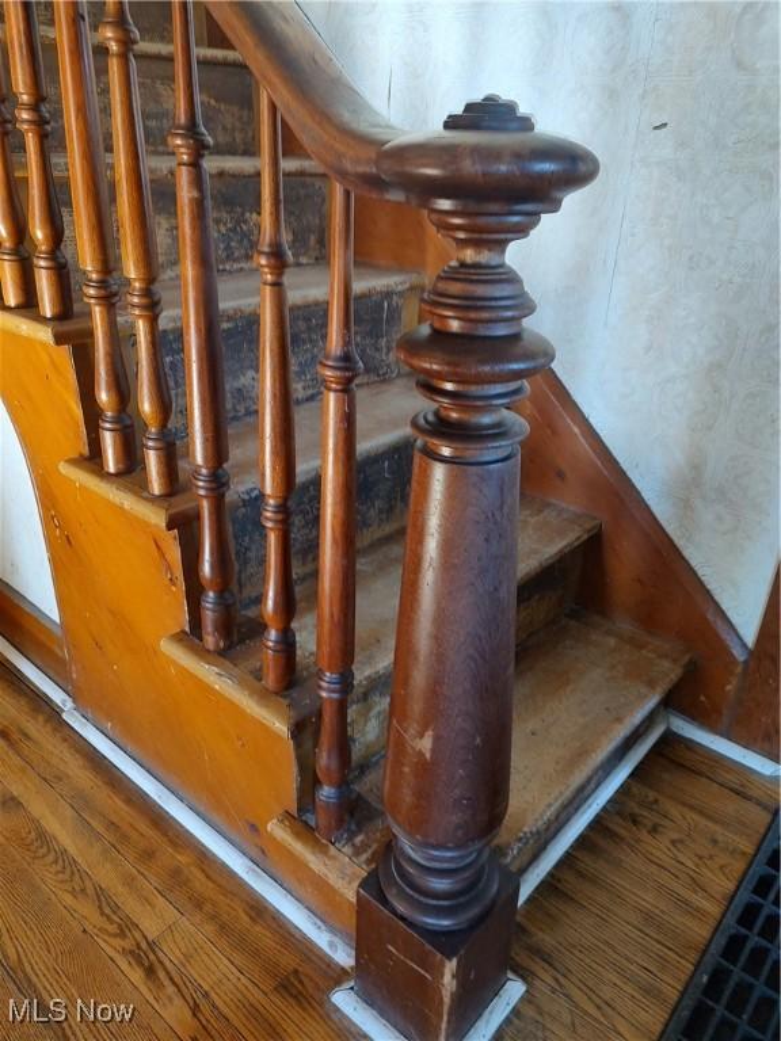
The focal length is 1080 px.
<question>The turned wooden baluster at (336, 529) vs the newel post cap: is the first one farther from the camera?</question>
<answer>Yes</answer>
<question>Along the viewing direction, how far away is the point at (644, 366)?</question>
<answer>Roughly 151.8 centimeters</answer>
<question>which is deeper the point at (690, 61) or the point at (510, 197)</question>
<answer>The point at (690, 61)</answer>
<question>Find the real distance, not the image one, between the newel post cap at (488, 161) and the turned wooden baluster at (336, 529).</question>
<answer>Roughly 40.2 centimeters</answer>
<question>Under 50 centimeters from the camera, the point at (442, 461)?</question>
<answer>No</answer>
